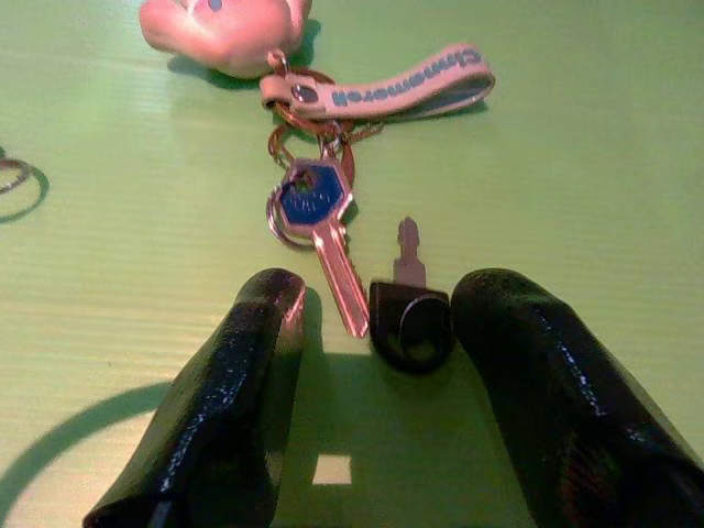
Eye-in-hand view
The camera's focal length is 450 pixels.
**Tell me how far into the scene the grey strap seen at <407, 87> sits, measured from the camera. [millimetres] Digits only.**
137

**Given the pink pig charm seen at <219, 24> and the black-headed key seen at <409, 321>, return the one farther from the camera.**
pink pig charm

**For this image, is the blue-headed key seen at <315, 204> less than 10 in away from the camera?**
Yep.

